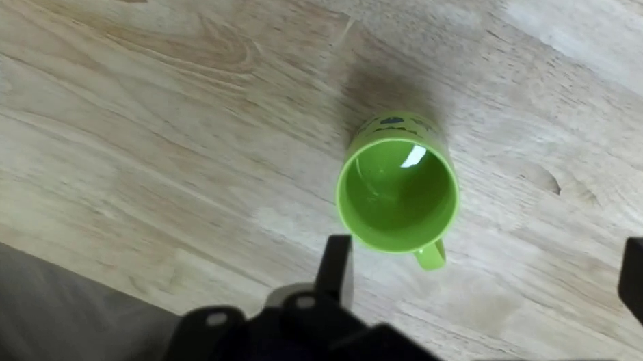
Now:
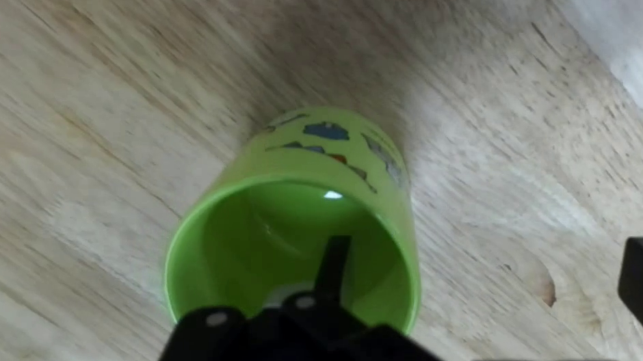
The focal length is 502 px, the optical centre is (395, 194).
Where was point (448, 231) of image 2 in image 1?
[478, 164]
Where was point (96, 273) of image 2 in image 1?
[284, 247]
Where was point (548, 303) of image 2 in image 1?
[556, 193]
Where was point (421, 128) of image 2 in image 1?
[444, 107]
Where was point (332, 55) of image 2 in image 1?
[383, 82]
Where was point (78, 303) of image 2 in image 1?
[278, 268]
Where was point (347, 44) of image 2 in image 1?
[389, 74]
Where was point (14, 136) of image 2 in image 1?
[229, 177]
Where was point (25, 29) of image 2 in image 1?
[225, 118]
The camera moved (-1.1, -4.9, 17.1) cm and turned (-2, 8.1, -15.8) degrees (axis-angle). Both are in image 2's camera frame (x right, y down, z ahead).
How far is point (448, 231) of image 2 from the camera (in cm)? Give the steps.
In image 1: (478, 164)
Lens distortion: small
With the camera's turn undone = (478, 164) rotated by (2, -8.1, 15.8) degrees = (415, 161)
Parallax in y = 161 - 231 = -70 px
Pixels from centre = 161 - 194 = -33 px
Depth = (focal length · move down - pixels from centre · move ahead) / parallax = (502 · (-4.9) - (-33) · 17.1) / (-70) = (-2459.8 - (-564.3)) / (-70) = -1895.5 / (-70) = 27.1 cm
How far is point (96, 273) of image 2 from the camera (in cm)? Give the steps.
In image 1: (284, 247)
Lens distortion: small
With the camera's turn undone = (284, 247) rotated by (2, -8.1, 15.8) degrees = (199, 188)
Parallax in x = 199 - 96 = 103 px
Pixels from centre = 199 - 395 = -196 px
Depth = (focal length · move right - pixels from centre · move ahead) / parallax = (502 · (-1.1) - (-196) · 17.1) / 103 = (-552.2 - (-3351.6)) / 103 = 2799.4 / 103 = 27.2 cm
